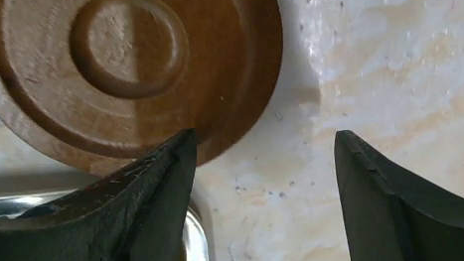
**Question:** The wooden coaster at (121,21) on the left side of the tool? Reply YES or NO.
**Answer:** YES

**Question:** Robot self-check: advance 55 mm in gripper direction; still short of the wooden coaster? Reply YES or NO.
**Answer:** NO

